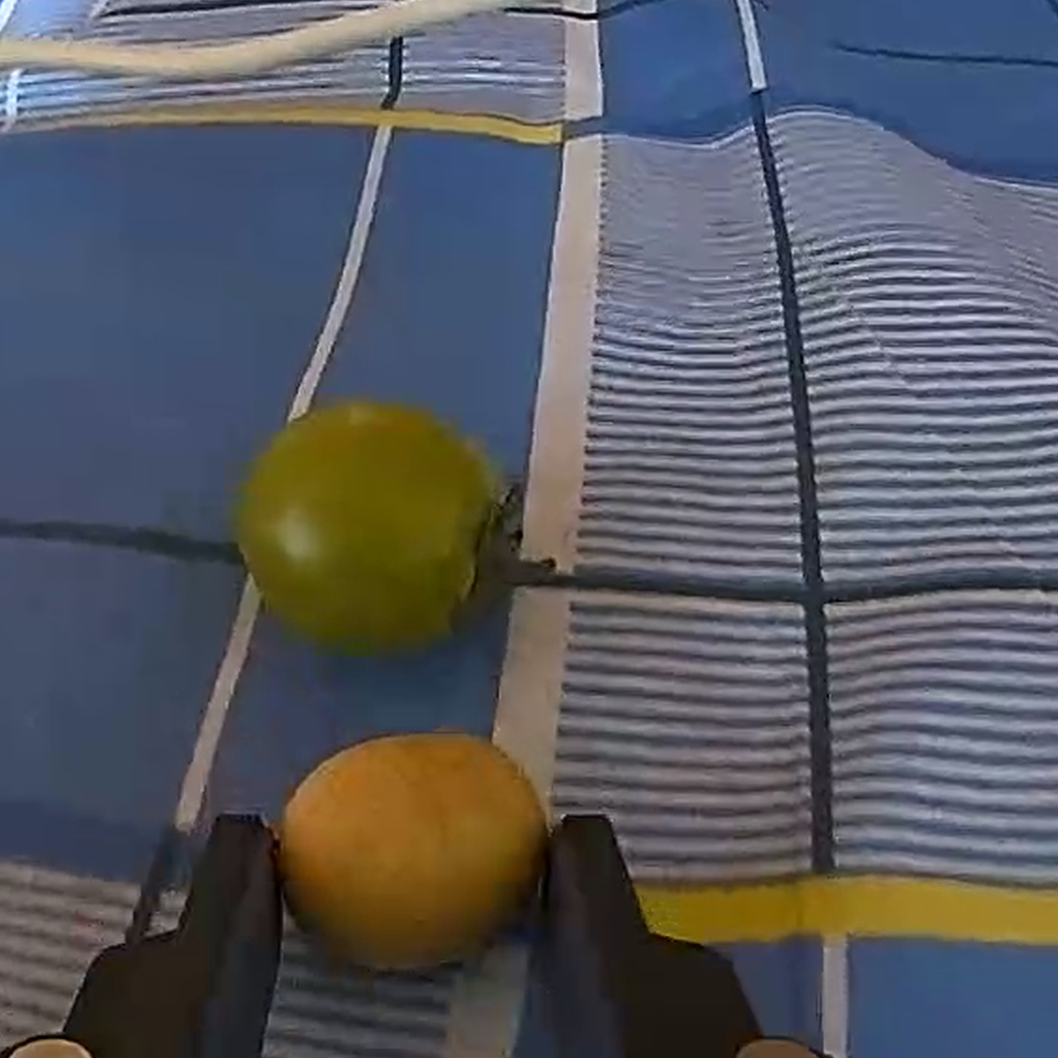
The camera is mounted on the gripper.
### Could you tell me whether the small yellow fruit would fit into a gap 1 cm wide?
no

